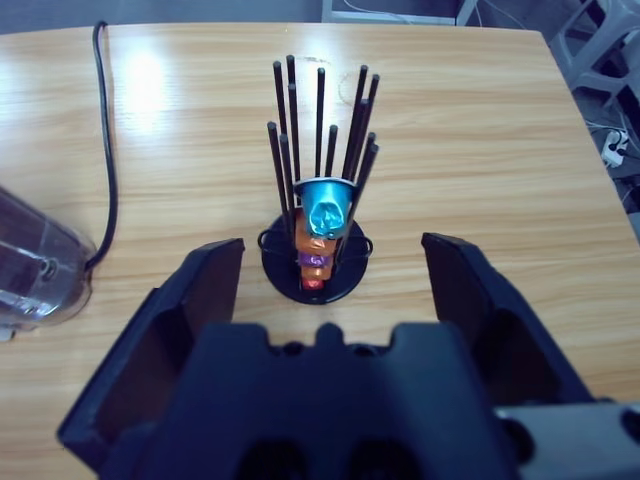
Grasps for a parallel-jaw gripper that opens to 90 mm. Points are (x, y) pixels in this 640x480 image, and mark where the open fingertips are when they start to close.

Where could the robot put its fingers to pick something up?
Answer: [[258, 108], [314, 104]]

